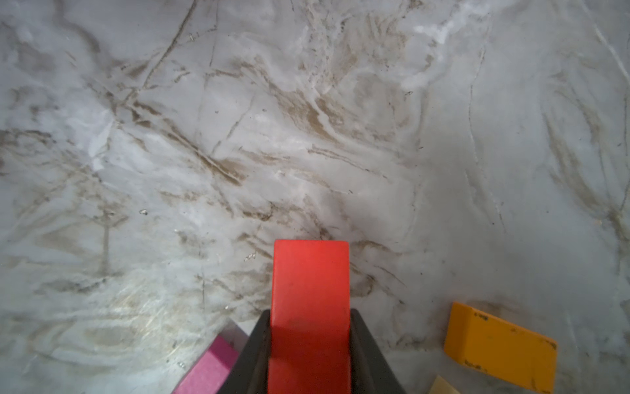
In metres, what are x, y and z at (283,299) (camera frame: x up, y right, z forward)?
(-0.036, -0.010, 0.082)

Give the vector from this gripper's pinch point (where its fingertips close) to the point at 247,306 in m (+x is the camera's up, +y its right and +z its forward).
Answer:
(-0.008, -0.034, 0.030)

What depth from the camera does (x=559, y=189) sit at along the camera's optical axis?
0.523 feet

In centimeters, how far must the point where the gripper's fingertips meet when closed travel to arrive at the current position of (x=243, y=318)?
4.8

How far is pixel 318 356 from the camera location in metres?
0.08

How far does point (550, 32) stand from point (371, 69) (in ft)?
0.53

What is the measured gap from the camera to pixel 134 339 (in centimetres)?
11.6

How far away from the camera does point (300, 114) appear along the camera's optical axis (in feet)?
0.47

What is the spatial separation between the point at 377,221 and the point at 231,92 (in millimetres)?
121

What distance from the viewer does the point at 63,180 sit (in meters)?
0.12

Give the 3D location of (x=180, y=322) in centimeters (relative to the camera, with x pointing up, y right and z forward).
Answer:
(-6.4, -7.0, 11.9)

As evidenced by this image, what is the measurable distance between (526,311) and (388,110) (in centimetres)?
15.2

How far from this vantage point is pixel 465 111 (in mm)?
160

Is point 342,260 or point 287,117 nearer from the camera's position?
point 342,260

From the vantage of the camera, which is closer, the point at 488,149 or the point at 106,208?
the point at 106,208

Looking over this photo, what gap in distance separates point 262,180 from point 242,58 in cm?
7.8

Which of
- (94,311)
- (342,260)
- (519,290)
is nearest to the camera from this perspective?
(342,260)

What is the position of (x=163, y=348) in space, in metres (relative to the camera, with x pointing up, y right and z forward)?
(-0.076, -0.077, 0.117)

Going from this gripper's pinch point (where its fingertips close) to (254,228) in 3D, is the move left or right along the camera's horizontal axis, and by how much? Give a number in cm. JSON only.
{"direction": "left", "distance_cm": 3.2}

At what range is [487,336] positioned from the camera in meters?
0.12

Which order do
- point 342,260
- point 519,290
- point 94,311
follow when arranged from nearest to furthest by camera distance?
1. point 342,260
2. point 94,311
3. point 519,290

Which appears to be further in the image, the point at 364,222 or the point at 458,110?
the point at 458,110

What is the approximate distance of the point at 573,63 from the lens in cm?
17.8

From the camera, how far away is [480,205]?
15.0 cm

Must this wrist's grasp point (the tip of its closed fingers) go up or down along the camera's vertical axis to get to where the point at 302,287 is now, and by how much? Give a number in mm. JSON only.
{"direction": "up", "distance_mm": 18}

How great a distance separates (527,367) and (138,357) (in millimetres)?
212

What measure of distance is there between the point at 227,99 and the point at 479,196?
17.9 cm
